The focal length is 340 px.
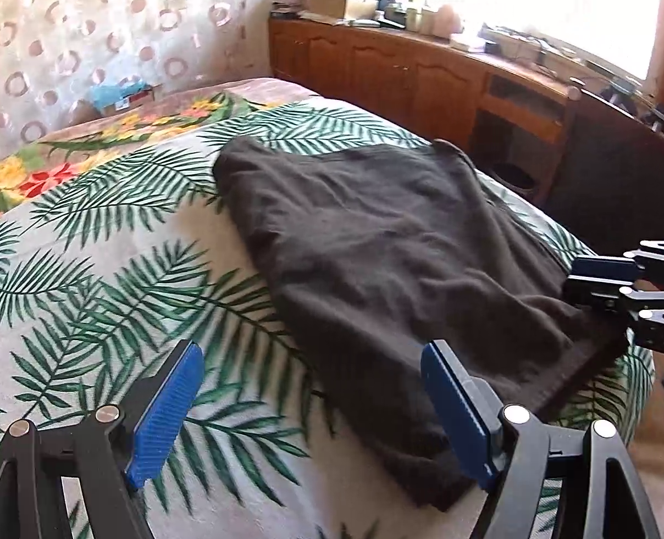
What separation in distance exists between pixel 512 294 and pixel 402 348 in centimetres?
8.9

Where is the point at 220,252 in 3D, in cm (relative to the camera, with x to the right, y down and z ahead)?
(-7.2, -1.1, 21.2)

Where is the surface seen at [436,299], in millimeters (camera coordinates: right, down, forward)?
(59, 17, 187)

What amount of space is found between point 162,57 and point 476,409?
6.930 ft

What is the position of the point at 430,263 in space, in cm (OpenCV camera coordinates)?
(6.0, -0.4, 20.3)

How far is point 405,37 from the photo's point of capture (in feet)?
3.847

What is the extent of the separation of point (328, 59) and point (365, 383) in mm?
1816

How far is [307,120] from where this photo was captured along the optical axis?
0.369 meters

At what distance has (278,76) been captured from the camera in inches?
75.76

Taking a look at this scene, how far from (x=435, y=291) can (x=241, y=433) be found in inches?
5.04

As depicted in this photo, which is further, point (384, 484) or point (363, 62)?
point (363, 62)

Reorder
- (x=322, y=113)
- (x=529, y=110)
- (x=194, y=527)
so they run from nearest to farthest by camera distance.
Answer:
(x=194, y=527)
(x=322, y=113)
(x=529, y=110)

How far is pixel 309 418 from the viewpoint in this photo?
0.144 m

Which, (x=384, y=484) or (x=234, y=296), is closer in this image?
(x=384, y=484)

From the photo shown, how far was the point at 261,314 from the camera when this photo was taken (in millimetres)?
182

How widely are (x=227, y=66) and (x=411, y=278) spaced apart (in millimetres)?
2093

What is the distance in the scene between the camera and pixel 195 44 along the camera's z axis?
1531 millimetres

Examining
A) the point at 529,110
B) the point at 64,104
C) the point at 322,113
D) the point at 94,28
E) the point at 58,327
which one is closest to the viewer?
the point at 58,327

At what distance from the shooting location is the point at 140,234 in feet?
0.720

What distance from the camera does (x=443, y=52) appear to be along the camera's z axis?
1.078 meters

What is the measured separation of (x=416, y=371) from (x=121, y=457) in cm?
12.3

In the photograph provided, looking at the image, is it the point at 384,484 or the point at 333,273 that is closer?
the point at 384,484

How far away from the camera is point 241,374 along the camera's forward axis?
0.157m
